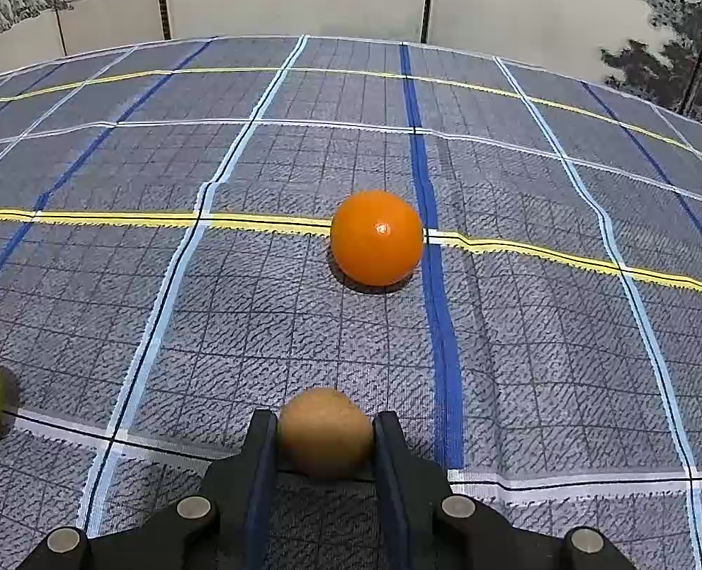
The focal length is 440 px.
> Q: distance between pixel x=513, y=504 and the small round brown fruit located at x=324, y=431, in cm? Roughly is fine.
approx. 6cm
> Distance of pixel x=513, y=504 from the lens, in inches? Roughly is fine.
approx. 4in
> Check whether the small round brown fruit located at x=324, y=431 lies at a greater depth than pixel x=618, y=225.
no
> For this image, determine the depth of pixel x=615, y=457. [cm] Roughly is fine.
approx. 12cm
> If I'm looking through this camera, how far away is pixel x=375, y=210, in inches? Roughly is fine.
approx. 6in
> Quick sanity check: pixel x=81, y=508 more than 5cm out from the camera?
yes
